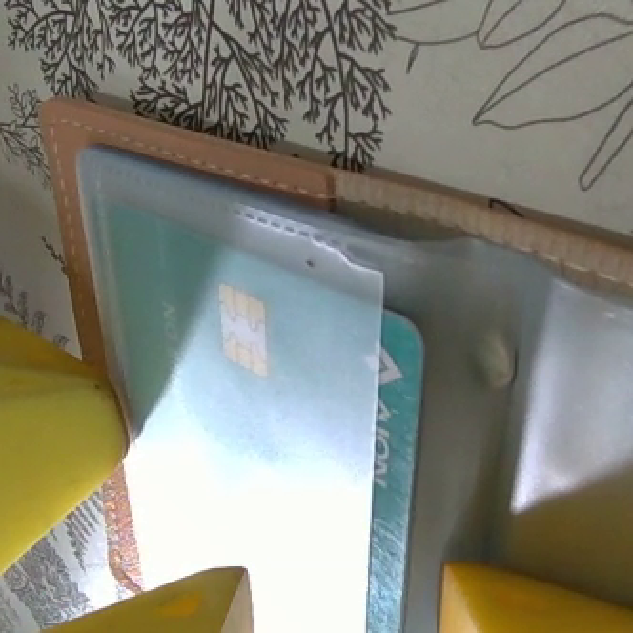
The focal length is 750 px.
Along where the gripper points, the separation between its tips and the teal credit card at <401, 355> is 5 mm.
